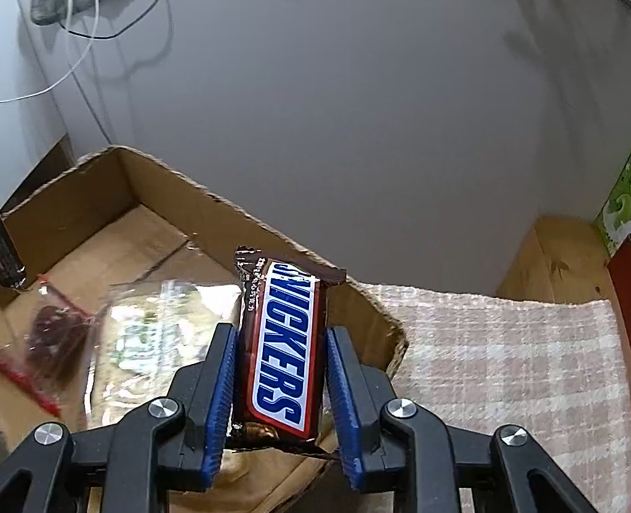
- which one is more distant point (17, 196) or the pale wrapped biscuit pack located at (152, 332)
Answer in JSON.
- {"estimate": "point (17, 196)"}
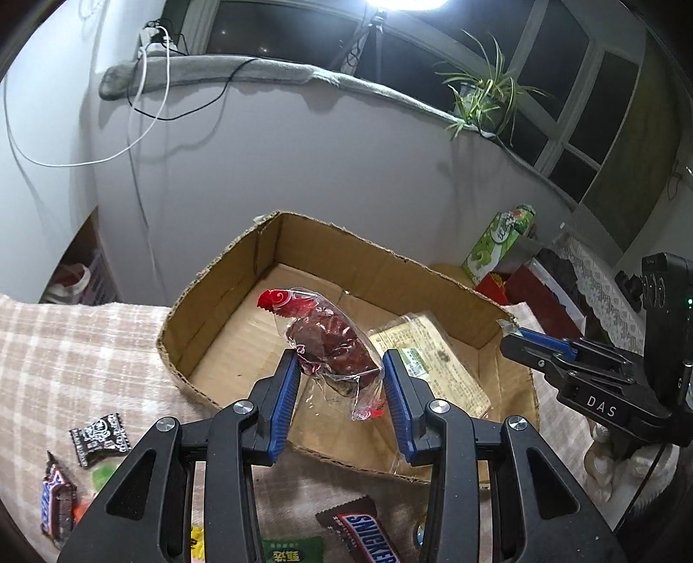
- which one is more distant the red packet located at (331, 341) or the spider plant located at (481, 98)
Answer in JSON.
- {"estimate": "spider plant"}
